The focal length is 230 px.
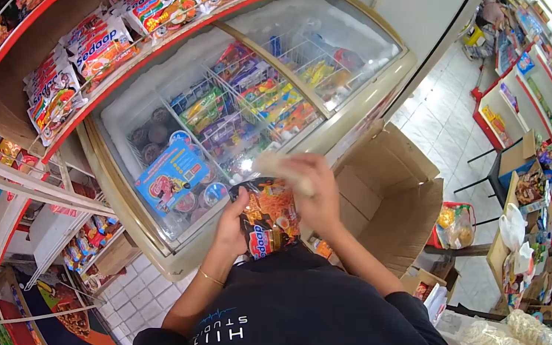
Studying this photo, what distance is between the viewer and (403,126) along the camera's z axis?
5.254 feet

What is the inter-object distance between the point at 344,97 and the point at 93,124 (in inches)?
30.21

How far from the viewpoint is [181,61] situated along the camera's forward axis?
2.336 feet

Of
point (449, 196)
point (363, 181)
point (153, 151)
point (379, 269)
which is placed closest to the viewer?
point (379, 269)

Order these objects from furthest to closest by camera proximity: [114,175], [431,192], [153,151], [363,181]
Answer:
1. [363,181]
2. [153,151]
3. [431,192]
4. [114,175]

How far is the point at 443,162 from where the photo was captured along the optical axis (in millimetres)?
1546

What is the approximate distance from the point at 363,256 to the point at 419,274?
931 mm

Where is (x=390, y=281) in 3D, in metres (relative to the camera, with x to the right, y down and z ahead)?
(0.203, 0.186, 0.328)

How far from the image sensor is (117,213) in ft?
1.553

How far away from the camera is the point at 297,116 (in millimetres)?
768

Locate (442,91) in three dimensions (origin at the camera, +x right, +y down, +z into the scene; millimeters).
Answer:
(1681, -815, 1720)

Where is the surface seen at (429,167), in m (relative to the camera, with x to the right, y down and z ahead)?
(0.458, -0.019, 0.565)

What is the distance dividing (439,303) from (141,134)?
161.2 centimetres

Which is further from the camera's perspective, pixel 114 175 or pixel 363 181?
pixel 363 181

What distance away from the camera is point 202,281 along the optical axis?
32.8 cm

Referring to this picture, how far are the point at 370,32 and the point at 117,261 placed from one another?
174.1cm

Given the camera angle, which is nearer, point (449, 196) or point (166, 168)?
point (166, 168)

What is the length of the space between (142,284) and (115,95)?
4.168 ft

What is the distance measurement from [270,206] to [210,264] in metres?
0.137

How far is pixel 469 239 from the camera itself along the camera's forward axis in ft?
3.268

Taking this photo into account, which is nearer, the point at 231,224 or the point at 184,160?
the point at 231,224

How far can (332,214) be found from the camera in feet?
1.053

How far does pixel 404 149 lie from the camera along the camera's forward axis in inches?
23.76
